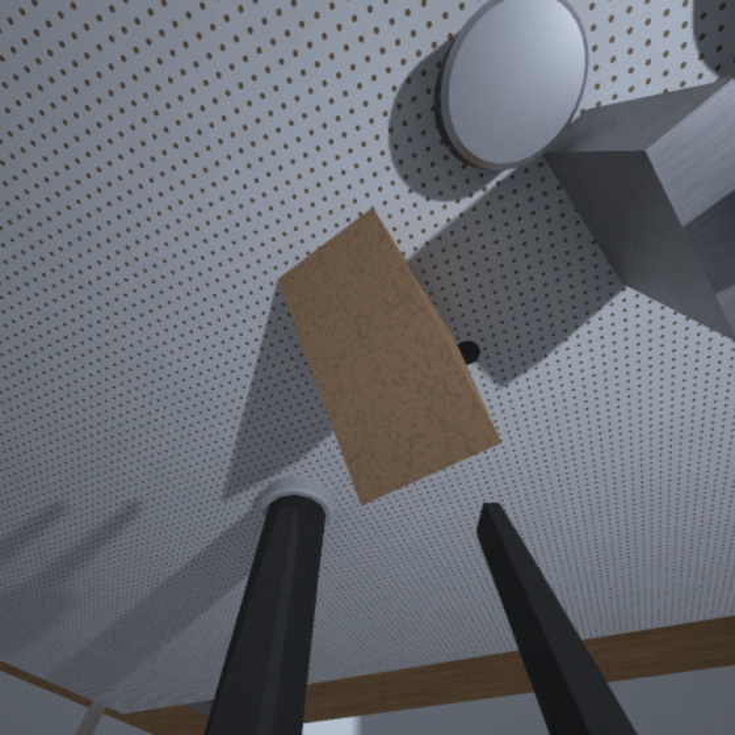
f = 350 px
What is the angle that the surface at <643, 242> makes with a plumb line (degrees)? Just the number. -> 0
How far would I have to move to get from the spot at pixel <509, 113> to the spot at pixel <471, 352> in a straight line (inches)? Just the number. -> 7.3
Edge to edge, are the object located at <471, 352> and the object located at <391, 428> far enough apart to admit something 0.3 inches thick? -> Yes
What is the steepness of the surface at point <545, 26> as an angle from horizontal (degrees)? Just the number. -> 0
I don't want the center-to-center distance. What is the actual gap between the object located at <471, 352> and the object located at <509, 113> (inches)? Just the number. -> 5.5
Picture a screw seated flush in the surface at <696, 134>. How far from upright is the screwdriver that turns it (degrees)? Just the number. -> 0
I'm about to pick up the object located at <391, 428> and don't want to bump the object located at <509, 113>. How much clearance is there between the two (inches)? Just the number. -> 2.5
